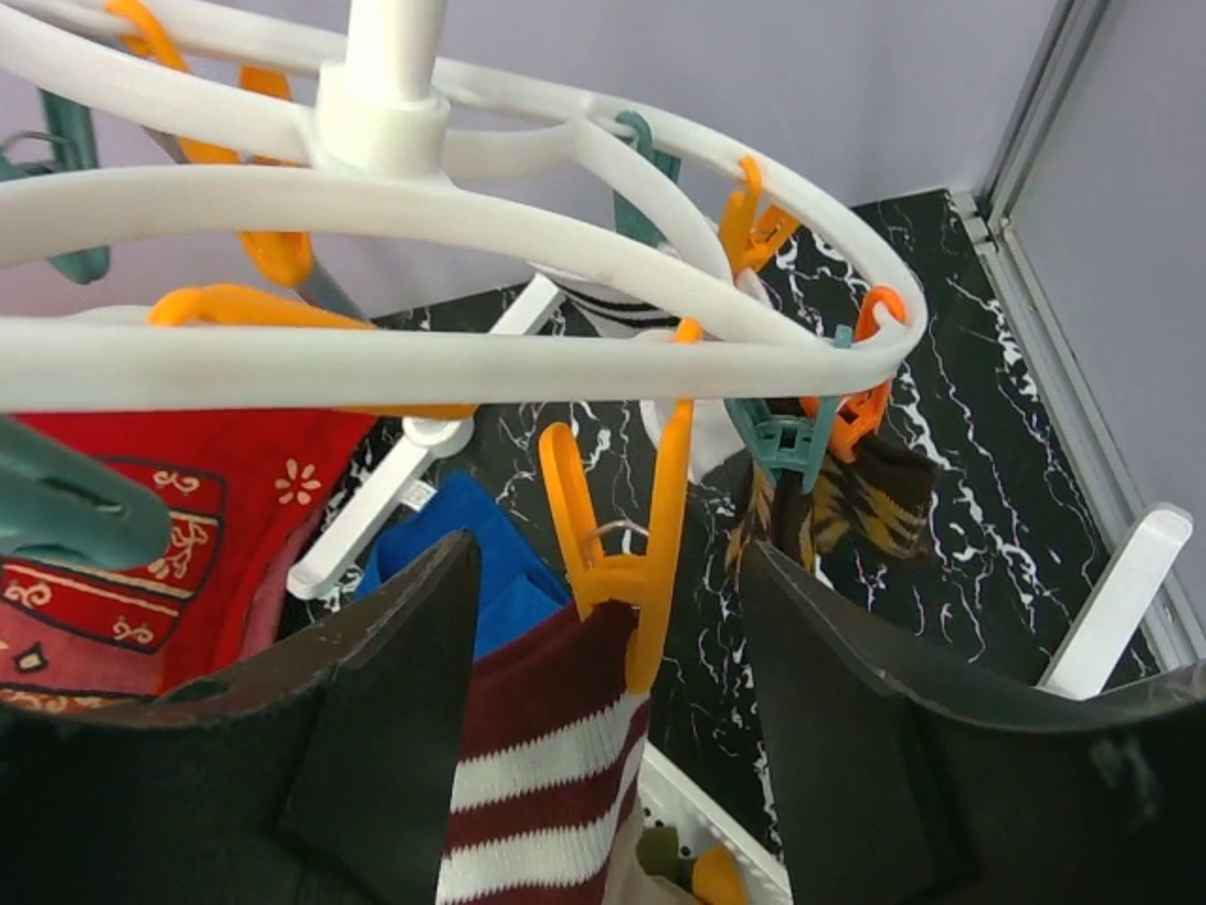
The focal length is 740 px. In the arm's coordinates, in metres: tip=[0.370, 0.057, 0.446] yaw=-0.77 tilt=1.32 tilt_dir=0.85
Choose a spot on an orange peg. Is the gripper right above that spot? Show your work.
Orange peg: pixel (624, 581)
Going straight down, the gripper lands at: (613, 574)
Offset right in the image ≈ 0.002 m
Offset up in the image ≈ -0.002 m
Image right, in the arm's axes = (cos(yaw), sin(yaw)) = (cos(-0.77), sin(-0.77)) = (0.718, -0.696)
Image up, in the arm's axes = (-sin(yaw), cos(yaw)) = (0.696, 0.718)
Move = offset right × image right + offset up × image up = 0.002 × (0.718, -0.696) + (-0.002) × (0.696, 0.718) = (0.000, -0.003) m
Target = tip + move = (0.370, 0.057) + (0.000, -0.003) = (0.370, 0.054) m
Length of the move = √(0.000² + (-0.003)²) = 0.003 m
Lined up (within 0.02 m)? 0.003 < 0.02, so yes
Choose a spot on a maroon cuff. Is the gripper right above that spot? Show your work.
Maroon cuff: pixel (549, 755)
Going straight down, the gripper lands at: (613, 574)
Offset right in the image ≈ -0.015 m
Offset up in the image ≈ -0.036 m
Image right, in the arm's axes = (cos(yaw), sin(yaw)) = (cos(-0.77), sin(-0.77)) = (0.718, -0.696)
Image up, in the arm's axes = (-sin(yaw), cos(yaw)) = (0.696, 0.718)
Move = offset right × image right + offset up × image up = -0.015 × (0.718, -0.696) + (-0.036) × (0.696, 0.718) = (-0.036, -0.015) m
Target = tip + move = (0.370, 0.057) + (-0.036, -0.015) = (0.334, 0.042) m
Length of the move = √((-0.036)² + (-0.015)²) = 0.039 m
Lined up (within 0.02 m)? 0.039 ≥ 0.02, so no
